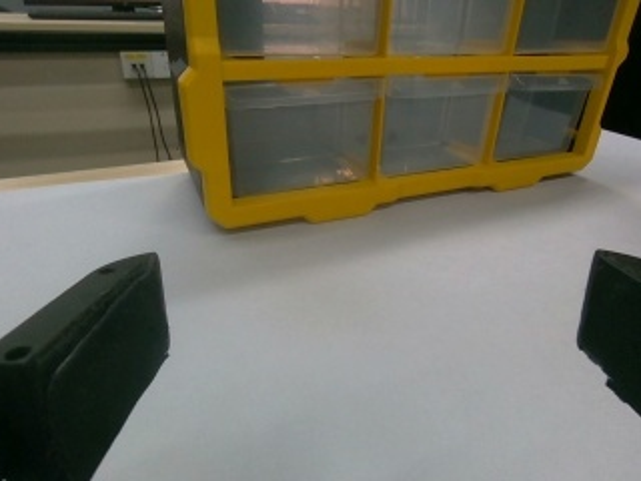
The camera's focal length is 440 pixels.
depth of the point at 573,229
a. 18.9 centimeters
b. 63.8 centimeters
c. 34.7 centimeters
c
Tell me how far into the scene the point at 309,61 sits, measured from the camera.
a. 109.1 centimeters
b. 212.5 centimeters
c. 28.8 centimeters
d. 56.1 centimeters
c
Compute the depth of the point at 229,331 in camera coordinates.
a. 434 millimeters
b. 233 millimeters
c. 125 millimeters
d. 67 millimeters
b
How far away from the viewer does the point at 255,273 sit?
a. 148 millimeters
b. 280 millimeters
b
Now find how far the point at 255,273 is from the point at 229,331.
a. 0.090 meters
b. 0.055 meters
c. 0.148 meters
b
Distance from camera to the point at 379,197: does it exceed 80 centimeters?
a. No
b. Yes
a
